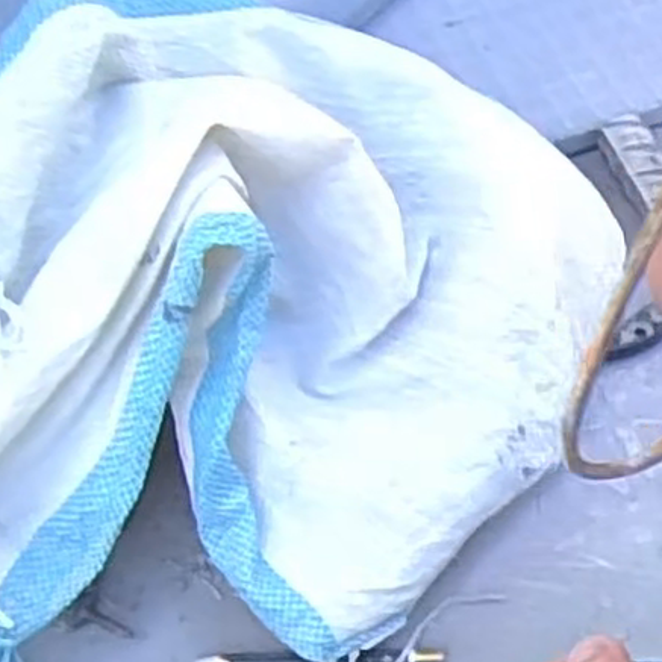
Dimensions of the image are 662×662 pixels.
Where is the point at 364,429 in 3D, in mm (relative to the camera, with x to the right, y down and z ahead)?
(17, 50, 526)

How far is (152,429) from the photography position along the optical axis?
46.7 centimetres

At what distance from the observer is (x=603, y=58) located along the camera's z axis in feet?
2.306

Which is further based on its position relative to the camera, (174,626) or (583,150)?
(583,150)

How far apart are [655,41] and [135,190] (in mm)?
390

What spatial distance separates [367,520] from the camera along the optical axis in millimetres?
495

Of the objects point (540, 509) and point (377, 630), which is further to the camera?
point (540, 509)

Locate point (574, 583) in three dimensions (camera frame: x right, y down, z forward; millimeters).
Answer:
(129, 134, 539)

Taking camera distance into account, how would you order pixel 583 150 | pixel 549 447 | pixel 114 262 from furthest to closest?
1. pixel 583 150
2. pixel 549 447
3. pixel 114 262

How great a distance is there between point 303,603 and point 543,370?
0.170m

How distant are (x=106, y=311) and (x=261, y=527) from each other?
130 mm

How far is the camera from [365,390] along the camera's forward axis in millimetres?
543

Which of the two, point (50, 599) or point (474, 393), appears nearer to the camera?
point (50, 599)

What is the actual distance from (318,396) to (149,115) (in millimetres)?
162

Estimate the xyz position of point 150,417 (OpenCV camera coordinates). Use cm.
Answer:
(-8.0, 3.9, 46.5)

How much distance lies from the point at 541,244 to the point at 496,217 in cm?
3.2

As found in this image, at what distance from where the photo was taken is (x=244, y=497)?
1.642 ft

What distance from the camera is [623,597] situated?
0.532 meters

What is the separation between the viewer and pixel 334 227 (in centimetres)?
53.7

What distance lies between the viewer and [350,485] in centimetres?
49.6

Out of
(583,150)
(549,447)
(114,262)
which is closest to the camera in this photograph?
(114,262)

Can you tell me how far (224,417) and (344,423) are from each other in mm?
74

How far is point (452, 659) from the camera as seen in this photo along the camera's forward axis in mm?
516
